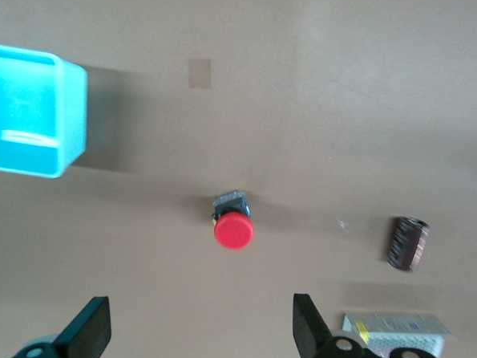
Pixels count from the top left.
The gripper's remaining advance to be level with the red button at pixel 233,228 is 5.4in.
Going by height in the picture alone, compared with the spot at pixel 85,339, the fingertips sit higher.
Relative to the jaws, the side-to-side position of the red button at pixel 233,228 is 0.8in right.
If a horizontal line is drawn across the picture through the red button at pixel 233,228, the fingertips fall below it.
